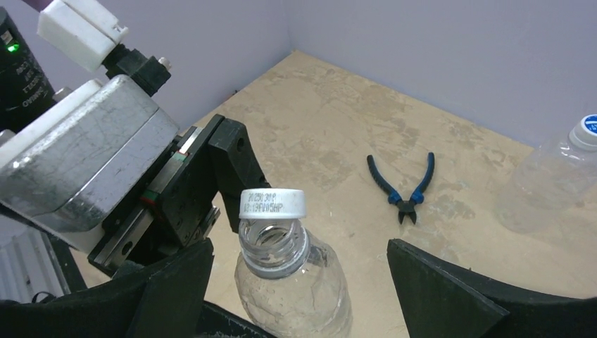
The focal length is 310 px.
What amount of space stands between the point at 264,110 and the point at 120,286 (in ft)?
2.182

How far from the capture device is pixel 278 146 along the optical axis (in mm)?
646

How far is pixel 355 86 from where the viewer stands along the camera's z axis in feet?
2.349

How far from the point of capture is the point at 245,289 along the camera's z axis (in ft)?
0.528

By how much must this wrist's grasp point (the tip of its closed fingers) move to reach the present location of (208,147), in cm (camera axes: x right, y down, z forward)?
(-4.7, -4.9, 1.2)

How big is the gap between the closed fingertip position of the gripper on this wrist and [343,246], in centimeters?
35.8

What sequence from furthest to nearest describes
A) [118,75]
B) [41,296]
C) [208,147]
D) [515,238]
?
[41,296] → [515,238] → [208,147] → [118,75]

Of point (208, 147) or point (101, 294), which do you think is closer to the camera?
point (101, 294)

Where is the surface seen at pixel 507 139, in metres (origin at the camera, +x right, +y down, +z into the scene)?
(0.373, -0.061, 0.552)

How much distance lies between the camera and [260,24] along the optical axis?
767 mm

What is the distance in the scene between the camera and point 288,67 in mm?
808

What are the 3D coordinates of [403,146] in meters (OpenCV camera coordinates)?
(0.191, -0.049, 0.585)

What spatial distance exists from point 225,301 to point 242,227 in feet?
1.274

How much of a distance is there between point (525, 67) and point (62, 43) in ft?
1.870

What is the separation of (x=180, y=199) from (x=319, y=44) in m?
0.723

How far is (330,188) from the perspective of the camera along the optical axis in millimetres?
558

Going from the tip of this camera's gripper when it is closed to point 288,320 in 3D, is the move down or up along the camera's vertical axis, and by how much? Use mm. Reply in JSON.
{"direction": "down", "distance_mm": 37}

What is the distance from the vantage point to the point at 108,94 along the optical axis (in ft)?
0.281

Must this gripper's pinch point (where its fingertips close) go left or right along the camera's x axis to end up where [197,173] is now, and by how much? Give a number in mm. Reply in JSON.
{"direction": "left", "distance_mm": 52}

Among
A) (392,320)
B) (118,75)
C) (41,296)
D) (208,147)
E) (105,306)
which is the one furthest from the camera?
(41,296)

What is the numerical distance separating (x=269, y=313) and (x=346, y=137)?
503 mm

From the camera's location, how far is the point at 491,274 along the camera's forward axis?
0.423 meters

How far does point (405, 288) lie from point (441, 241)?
0.387 m

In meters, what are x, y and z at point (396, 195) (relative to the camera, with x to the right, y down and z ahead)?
(0.153, 0.037, 0.502)

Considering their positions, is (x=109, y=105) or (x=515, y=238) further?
(x=515, y=238)

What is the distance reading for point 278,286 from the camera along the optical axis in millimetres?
142

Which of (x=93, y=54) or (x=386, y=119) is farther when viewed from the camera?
(x=386, y=119)
